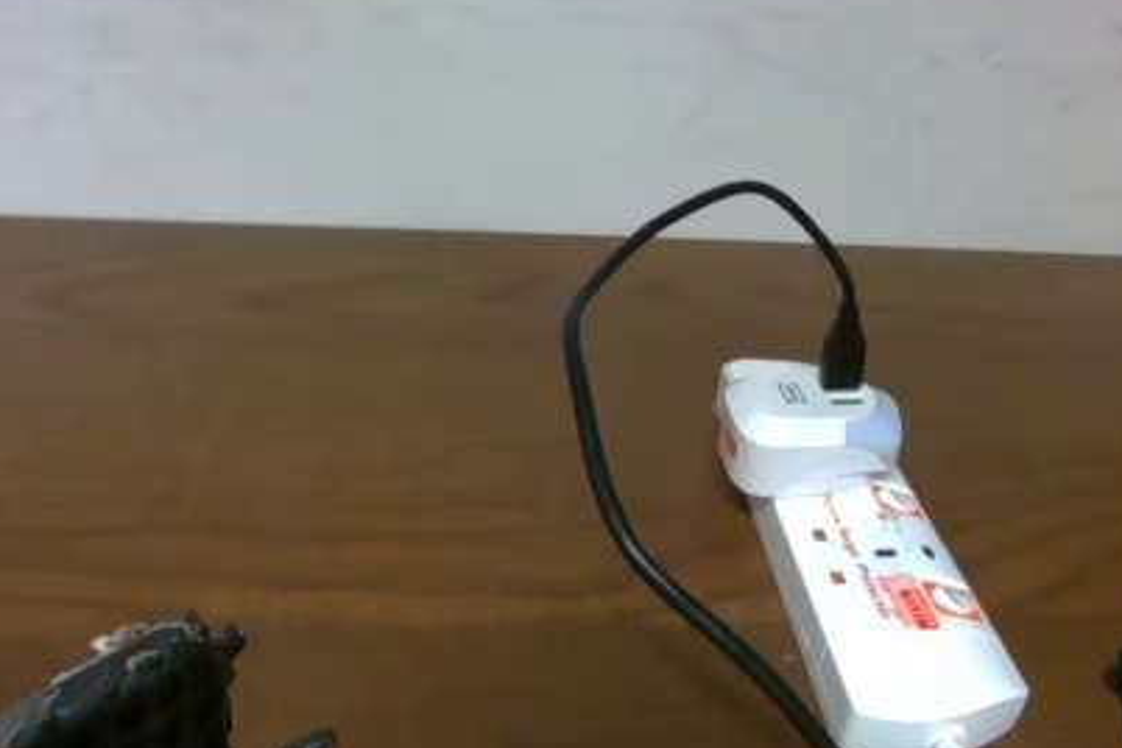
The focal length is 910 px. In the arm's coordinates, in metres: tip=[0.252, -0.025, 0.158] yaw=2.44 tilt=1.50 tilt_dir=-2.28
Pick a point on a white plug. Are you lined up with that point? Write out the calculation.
White plug: at (794, 420)
Where the gripper would land if lowered vertically: below the picture
Gap right in the picture ≈ 0.060 m
Gap up in the picture ≈ 0.230 m
Picture right, in the arm's axes = (cos(yaw), sin(yaw)) = (cos(2.44), sin(2.44)) = (-0.764, 0.645)
Picture up, in the arm's axes = (-sin(yaw), cos(yaw)) = (-0.645, -0.764)
Move = gap right × picture right + gap up × picture up = 0.060 × (-0.764, 0.645) + 0.230 × (-0.645, -0.764) = (-0.194, -0.137) m
Target = tip + move = (0.252, -0.025) + (-0.194, -0.137) = (0.058, -0.162) m
Length of the move = √((-0.194)² + (-0.137)²) = 0.237 m
Lined up (within 0.02 m)? 0.237 ≥ 0.02, so no
